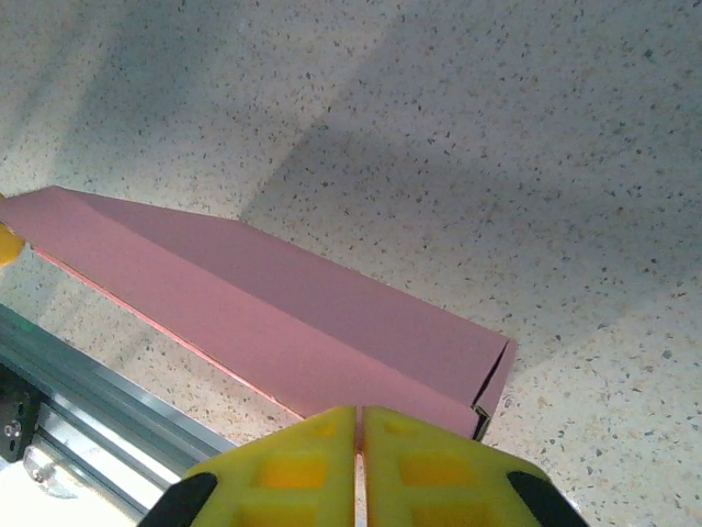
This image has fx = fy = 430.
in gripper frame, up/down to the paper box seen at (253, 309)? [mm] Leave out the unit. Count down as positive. -4
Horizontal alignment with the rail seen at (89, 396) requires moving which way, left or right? left
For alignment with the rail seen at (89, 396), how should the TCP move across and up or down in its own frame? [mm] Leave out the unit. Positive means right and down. -227, 187
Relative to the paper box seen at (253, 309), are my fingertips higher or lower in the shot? lower
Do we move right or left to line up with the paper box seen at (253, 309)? left
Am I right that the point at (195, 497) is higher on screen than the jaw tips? no
